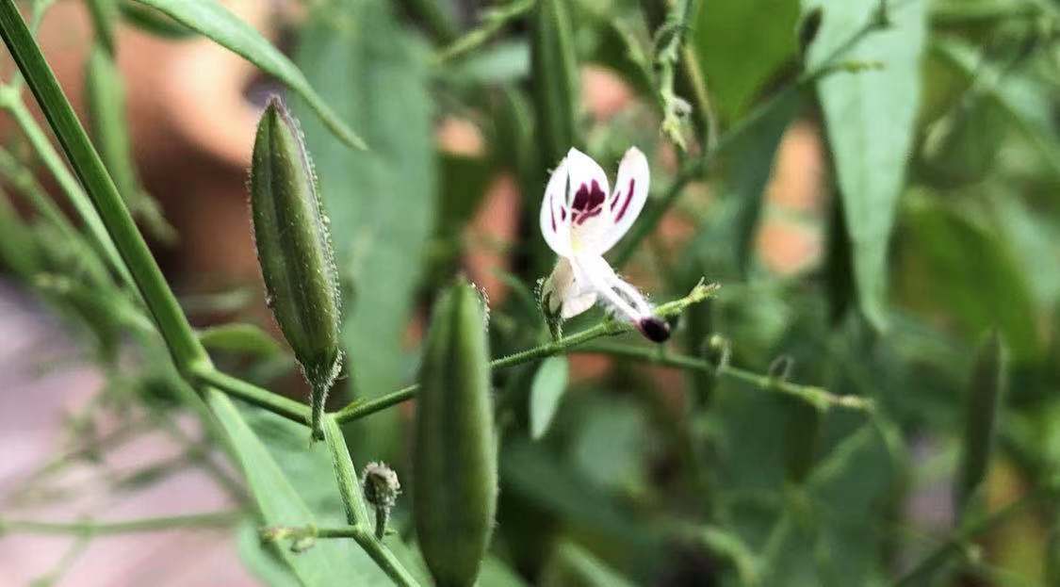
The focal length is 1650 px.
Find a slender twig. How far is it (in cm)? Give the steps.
Location: (532, 353)
Endpoints: (335, 416), (717, 289)
Span in the image = sqrt((717 - 335)^2 + (416 - 289)^2) = 403 px
Actual span: about 2.6 cm
Distance = focal length * actual span / span in the image = 1650 * 2.6 / 403 = 10.6 cm
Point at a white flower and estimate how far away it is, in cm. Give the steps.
Location: (594, 236)
Endpoints: (581, 152), (611, 308)
Span in the image = sqrt((611 - 581)^2 + (308 - 152)^2) = 159 px
Actual span: about 1.0 cm
Distance = focal length * actual span / span in the image = 1650 * 1.0 / 159 = 10.4 cm
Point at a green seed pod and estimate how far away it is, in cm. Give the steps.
Location: (295, 253)
Endpoints: (269, 101), (320, 438)
Span in the image = sqrt((320 - 269)^2 + (438 - 101)^2) = 341 px
Actual span: about 2.1 cm
Distance = focal length * actual span / span in the image = 1650 * 2.1 / 341 = 10.2 cm
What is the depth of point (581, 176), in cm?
10.4
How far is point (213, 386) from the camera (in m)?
0.110
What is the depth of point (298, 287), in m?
0.103
